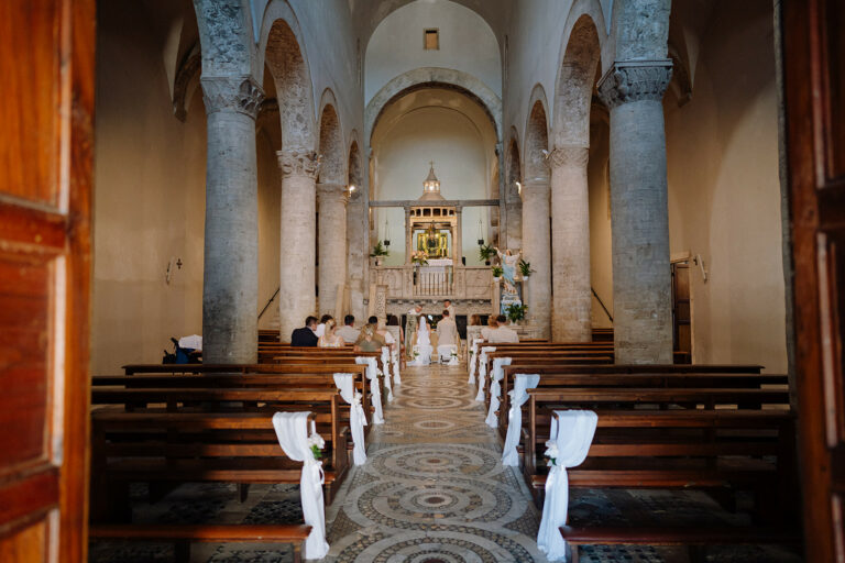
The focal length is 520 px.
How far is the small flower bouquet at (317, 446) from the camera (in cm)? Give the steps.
Endpoints: (315, 431), (319, 460)
True size ~ 18.1 cm
Apparent size = sqrt((319 - 315)**2 + (460 - 431)**2) = 29 px
Depth = focal length * true size / apparent size = 520 * 18.1 / 29 = 324.6 cm
